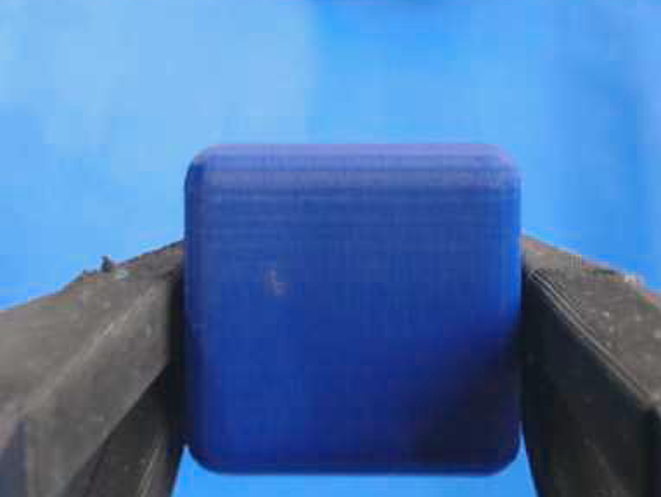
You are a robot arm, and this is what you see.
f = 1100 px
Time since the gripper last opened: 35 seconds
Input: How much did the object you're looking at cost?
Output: I can't tell from the photo.
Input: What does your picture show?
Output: It shows a blue block with rounded corners held between two dark gripper fingers, in front of a blurry bright blue background.
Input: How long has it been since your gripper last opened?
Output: It has been 35 seconds since my gripper last opened.
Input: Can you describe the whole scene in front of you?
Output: Two dark gripper fingers reach in from the left and right and meet the sides of a deep blue, squarish block with rounded corners. The block has faint horizontal lines near its top, a small pale mark on its face and a shadow at its lower right. Behind it is a plain, out-of-focus blue background.
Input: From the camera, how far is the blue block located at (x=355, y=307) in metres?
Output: 0.138 m
